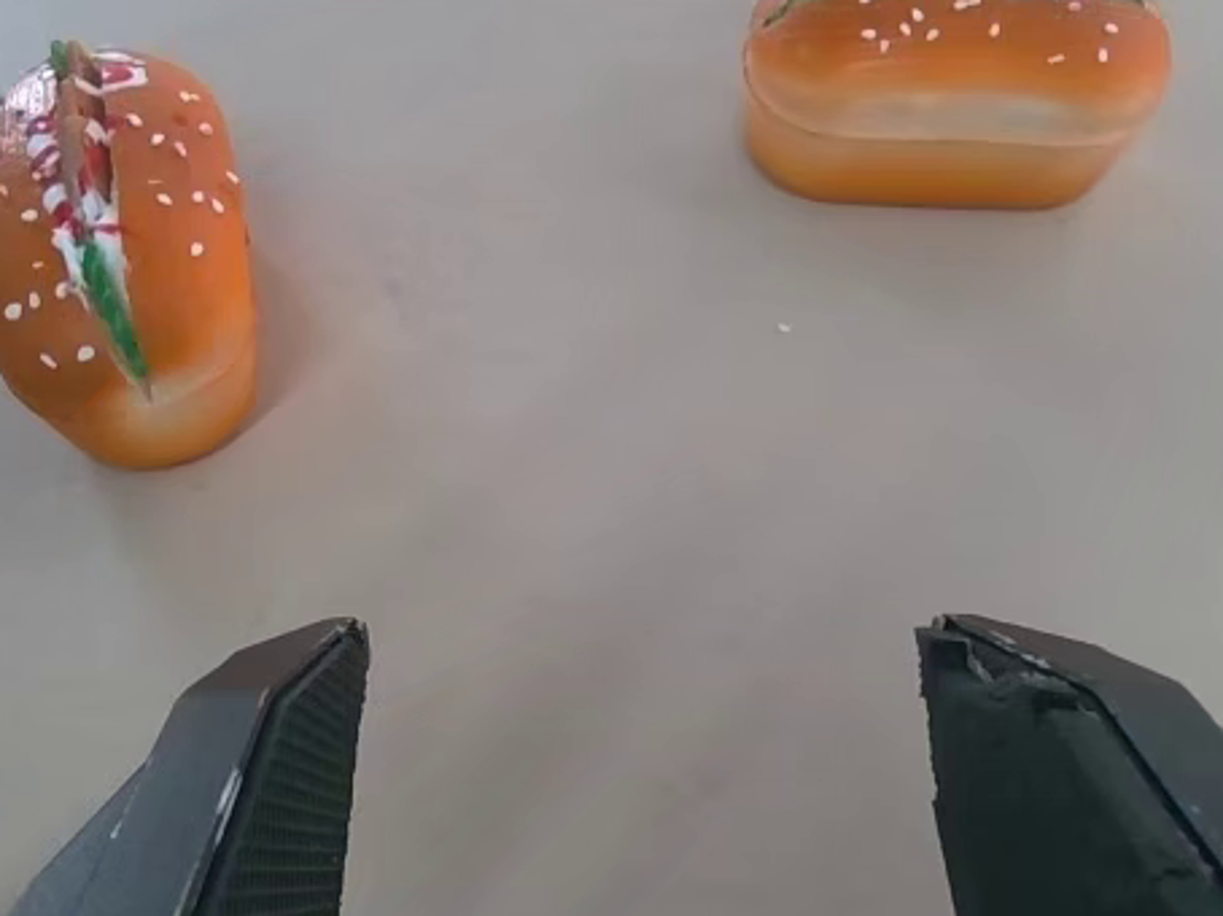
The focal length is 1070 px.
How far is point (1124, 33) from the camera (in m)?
0.200
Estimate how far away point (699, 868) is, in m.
0.129
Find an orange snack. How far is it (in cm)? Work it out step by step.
Position in the image: (925, 66)
Endpoints: (744, 67), (1167, 67)
Size in the image = 1167 - 744 = 423 px
True size: about 8.1 cm
Distance = focal length * true size / size in the image = 1070 * 8.1 / 423 = 20.5 cm
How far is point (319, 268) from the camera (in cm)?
21.5
